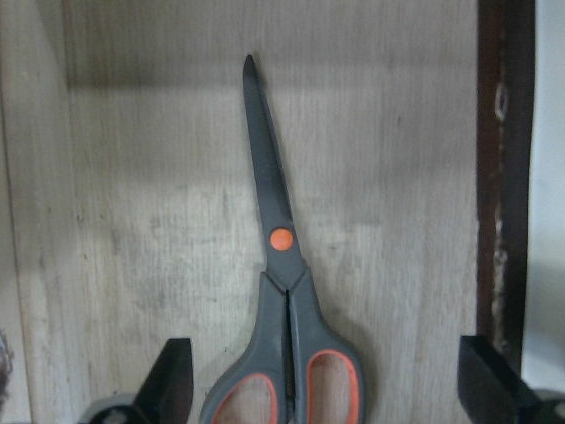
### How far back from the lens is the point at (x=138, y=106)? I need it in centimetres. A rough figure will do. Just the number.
20

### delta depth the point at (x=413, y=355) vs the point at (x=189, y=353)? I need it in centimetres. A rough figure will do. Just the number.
7

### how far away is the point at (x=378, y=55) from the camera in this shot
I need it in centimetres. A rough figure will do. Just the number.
20

